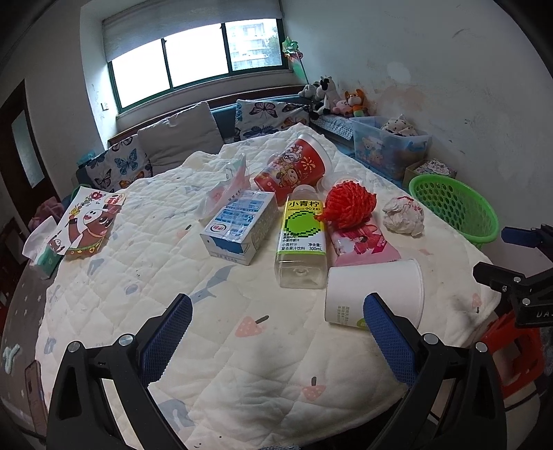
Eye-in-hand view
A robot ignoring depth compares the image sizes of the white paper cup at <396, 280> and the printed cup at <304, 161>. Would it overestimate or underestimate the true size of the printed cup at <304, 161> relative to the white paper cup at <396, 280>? underestimate
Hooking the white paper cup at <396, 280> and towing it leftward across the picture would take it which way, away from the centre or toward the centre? toward the centre
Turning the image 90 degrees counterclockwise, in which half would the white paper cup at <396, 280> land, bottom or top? top
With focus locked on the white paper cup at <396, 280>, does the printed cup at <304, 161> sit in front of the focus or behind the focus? behind the focus
